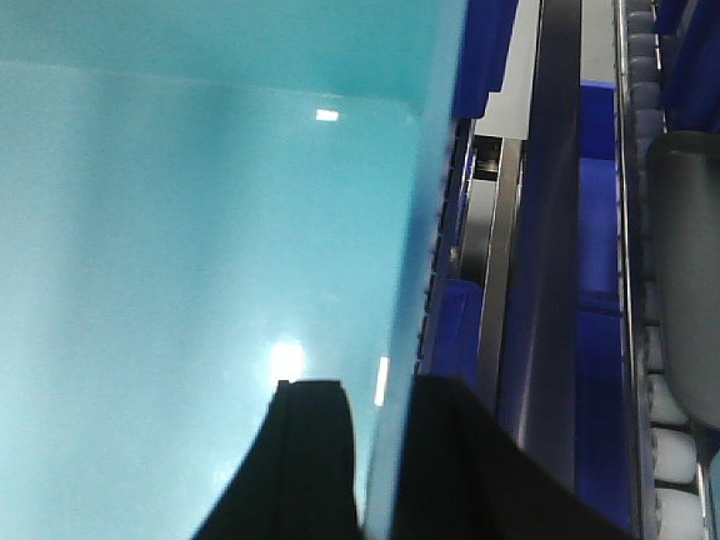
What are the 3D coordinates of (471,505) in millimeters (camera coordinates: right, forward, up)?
(14, 79, -30)

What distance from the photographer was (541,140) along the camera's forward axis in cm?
45.3

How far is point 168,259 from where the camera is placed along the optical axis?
0.207 metres

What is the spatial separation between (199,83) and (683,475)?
1.103 feet

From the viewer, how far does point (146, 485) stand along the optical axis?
7.76 inches

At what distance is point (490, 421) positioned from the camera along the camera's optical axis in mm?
97

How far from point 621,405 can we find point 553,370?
6.8 centimetres

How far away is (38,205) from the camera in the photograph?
0.214 meters

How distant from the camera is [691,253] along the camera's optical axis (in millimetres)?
443

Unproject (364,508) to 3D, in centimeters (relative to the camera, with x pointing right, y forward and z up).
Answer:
(0.1, 8.3, -3.1)

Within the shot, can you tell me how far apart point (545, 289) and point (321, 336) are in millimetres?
224

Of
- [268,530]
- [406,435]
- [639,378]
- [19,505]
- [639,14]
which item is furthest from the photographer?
[639,14]

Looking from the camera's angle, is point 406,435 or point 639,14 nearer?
point 406,435

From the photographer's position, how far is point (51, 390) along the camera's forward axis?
204mm

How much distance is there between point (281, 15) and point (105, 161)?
8.5 cm

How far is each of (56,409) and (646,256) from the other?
0.394m

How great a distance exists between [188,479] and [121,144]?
11.6 centimetres

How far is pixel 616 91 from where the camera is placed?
1.726ft

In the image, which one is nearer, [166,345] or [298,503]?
[298,503]

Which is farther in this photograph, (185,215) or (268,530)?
(185,215)

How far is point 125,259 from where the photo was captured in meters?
0.208

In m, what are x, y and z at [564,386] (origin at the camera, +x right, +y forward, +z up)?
(0.118, 0.361, -0.068)

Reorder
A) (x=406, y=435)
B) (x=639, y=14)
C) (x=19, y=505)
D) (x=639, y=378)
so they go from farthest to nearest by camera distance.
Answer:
(x=639, y=14) > (x=639, y=378) > (x=19, y=505) > (x=406, y=435)
